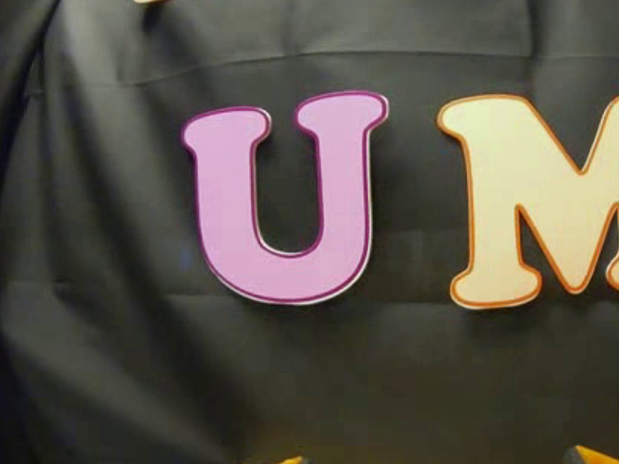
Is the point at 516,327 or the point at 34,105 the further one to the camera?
the point at 34,105

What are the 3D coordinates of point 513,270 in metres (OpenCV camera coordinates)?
(0.262, 0.056, 0.588)

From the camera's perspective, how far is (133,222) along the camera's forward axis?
81.7 cm

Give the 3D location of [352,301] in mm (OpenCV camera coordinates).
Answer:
(58, 111, 671)

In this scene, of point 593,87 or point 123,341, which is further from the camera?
point 123,341

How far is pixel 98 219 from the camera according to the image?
85.4 centimetres

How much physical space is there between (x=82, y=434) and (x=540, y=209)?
98.3 centimetres

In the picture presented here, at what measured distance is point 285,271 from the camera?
0.705m

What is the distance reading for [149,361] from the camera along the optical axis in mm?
812

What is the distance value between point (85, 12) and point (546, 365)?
118.6cm

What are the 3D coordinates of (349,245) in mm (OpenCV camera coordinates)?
(54, 21, 672)

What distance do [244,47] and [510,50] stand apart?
0.431 m

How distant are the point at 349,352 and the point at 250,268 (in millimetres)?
201

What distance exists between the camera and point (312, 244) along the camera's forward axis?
0.710 meters

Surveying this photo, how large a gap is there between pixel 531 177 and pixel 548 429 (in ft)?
1.332

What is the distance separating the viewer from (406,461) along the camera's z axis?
2.135 ft

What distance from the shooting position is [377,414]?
66.2cm

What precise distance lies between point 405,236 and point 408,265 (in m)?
0.045

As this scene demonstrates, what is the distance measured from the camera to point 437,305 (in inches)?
24.75

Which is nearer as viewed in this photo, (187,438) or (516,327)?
(516,327)

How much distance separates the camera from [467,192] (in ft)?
2.022
